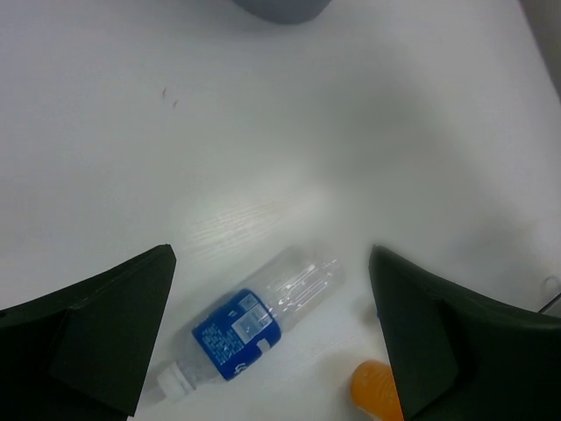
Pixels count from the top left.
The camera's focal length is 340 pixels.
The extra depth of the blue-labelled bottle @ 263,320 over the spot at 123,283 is 21.6 cm.
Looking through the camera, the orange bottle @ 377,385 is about 37.5 cm away.
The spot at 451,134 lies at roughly 55.2 cm from the camera.
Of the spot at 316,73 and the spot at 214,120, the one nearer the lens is the spot at 214,120.
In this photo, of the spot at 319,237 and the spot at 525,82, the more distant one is the spot at 525,82.
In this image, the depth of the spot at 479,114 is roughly 58.6 cm.
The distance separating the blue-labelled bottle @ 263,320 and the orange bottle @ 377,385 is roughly 16.0 cm.
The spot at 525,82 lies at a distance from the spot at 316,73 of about 46.4 cm.
